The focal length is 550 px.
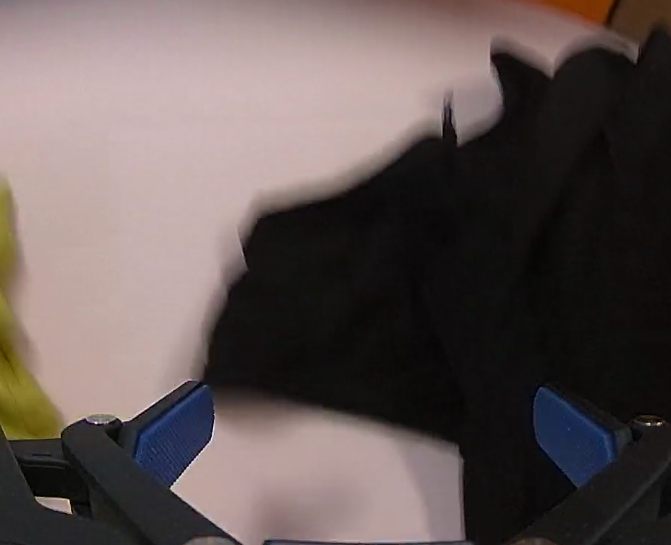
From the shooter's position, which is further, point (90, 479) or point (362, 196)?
point (362, 196)

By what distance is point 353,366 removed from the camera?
19.3 cm

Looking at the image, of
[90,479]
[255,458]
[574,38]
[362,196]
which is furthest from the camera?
[574,38]

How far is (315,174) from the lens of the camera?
242 millimetres

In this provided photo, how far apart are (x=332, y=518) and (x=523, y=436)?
0.070 m

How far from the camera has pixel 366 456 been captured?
18.0 cm

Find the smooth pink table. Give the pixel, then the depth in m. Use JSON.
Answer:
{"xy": [163, 85], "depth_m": 0.265}

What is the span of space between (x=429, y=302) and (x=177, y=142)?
13.7 centimetres

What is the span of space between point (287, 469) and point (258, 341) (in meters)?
0.046

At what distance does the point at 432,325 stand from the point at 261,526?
0.311 ft

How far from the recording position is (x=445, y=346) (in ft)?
0.639

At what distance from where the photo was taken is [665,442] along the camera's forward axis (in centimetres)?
8.2

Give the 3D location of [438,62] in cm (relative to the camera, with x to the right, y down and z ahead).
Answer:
(5.7, -12.0, 29.5)

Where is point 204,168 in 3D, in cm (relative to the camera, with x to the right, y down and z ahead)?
(-5.9, -4.6, 23.8)

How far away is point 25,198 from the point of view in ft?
0.727

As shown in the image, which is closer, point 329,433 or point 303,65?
point 329,433

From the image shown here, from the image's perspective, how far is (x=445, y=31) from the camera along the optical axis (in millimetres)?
312

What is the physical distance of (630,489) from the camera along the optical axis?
0.071 meters
